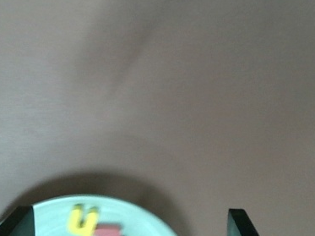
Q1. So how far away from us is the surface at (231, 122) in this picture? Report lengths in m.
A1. 0.300 meters

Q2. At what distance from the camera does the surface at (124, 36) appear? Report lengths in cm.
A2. 26.6 centimeters

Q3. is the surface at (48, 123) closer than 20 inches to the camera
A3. Yes

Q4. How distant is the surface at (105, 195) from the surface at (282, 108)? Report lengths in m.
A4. 0.181 meters

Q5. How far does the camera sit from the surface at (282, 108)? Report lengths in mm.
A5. 303 millimeters

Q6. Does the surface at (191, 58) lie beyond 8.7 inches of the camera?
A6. Yes

